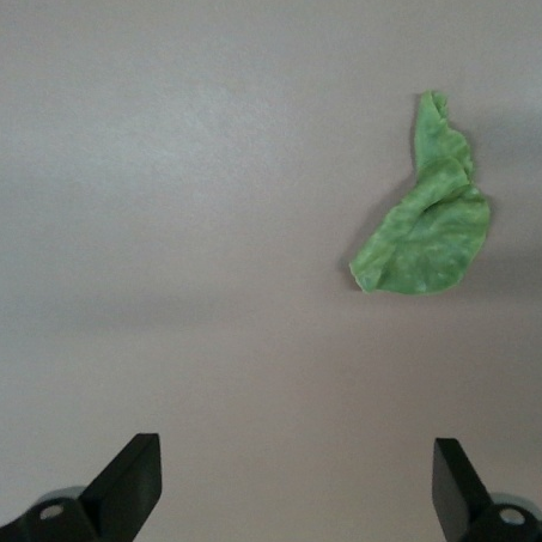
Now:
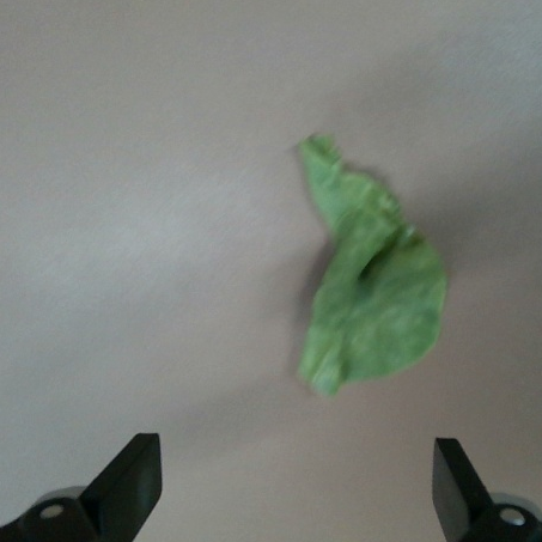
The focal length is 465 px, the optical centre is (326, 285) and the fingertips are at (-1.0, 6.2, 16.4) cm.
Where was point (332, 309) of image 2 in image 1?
[396, 225]
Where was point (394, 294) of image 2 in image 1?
[443, 234]
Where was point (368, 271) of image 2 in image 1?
[433, 208]
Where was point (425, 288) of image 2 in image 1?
[467, 239]
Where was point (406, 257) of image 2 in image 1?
[467, 207]
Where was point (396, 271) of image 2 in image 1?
[455, 215]
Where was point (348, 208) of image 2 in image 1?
[439, 156]
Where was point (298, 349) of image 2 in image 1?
[357, 247]
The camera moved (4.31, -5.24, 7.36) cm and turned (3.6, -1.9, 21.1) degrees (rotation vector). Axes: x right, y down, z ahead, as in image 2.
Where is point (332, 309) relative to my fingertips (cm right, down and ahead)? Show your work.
In image 1: (396, 225)
Lens distortion: small
Corrected for the turn = (396, 225) rotated by (-3.6, 1.9, -21.1) degrees = (390, 230)
Parallax in y = 230 - 309 = -79 px
Pixels from centre = 230 - 285 = -55 px
Depth = (focal length * move down - pixels from centre * move ahead) / parallax = (465 * (-5.24) - (-55) * 7.36) / (-79) = (-2436.6 - (-404.8)) / (-79) = -2031.8 / (-79) = 25.7 cm
Right of the camera = (x - centre x) * depth / focal length = (332 - 326) * 25.7 / 465 = 0.3 cm
Down from the camera = (y - centre y) * depth / focal length = (309 - 285) * 25.7 / 465 = 1.3 cm
From the fingertips = (right, down, depth) - fingertips = (0.3, 1.3, 25.7) - (-1.0, 6.2, 16.4) = (1.3, -4.9, 9.3) cm
Is that point where the fingertips would close? no
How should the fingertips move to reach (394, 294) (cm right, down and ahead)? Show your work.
In image 1: (443, 234)
Lens distortion: small
Corrected for the turn = (443, 234) rotated by (-3.6, 1.9, -21.1) degrees = (437, 221)
Parallax in y = 221 - 294 = -73 px
Pixels from centre = 221 - 285 = -64 px
Depth = (focal length * move down - pixels from centre * move ahead) / parallax = (465 * (-5.24) - (-64) * 7.36) / (-73) = (-2436.6 - (-471.04)) / (-73) = -1965.56 / (-73) = 26.9 cm
Right of the camera = (x - centre x) * depth / focal length = (394 - 326) * 26.9 / 465 = 3.9 cm
Down from the camera = (y - centre y) * depth / focal length = (294 - 285) * 26.9 / 465 = 0.5 cm
From the fingertips = (right, down, depth) - fingertips = (3.9, 0.5, 26.9) - (-1.0, 6.2, 16.4) = (4.9, -5.7, 10.5) cm
Is that point where the fingertips would close? no
